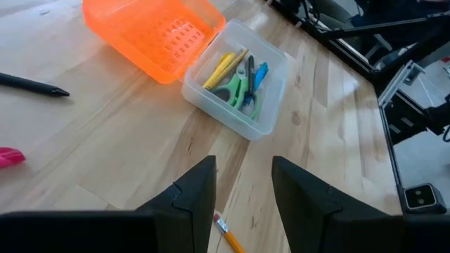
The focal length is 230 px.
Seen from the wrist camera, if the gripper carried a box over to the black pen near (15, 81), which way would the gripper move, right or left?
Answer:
left
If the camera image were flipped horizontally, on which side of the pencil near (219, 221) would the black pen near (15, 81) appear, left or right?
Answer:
right
